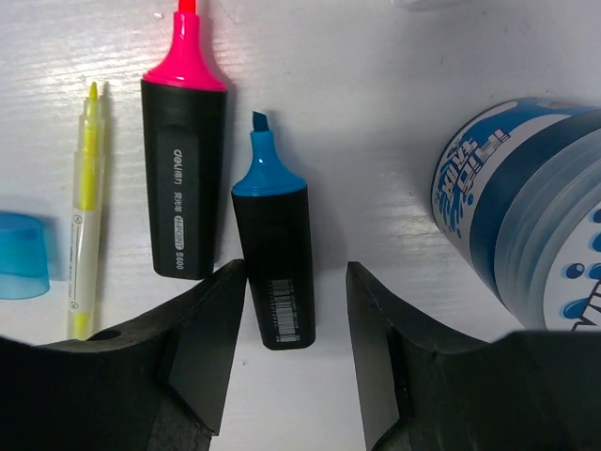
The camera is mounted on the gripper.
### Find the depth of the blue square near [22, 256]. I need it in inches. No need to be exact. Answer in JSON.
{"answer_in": 6}

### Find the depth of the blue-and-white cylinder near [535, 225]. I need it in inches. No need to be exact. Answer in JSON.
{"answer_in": 3}

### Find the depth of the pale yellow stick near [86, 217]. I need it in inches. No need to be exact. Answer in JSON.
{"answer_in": 6}

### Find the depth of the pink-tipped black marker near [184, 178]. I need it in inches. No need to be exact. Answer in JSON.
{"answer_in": 5}

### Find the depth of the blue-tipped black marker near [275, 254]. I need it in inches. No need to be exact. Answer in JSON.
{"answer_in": 5}

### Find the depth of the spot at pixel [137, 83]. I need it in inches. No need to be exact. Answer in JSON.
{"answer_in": 5}

